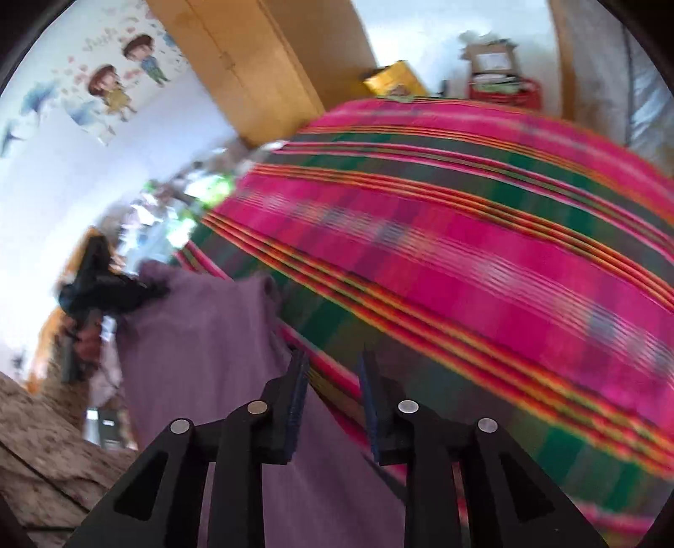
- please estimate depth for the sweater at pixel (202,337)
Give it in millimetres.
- 229 mm.
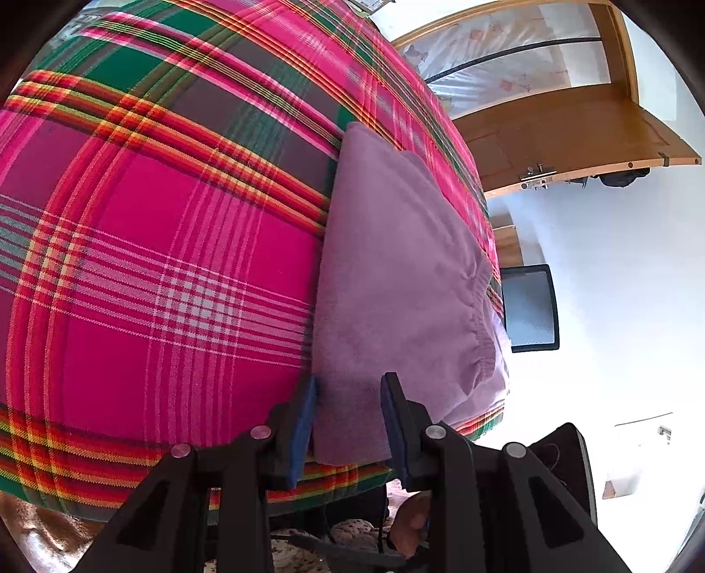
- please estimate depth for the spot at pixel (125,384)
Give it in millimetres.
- 69 mm.
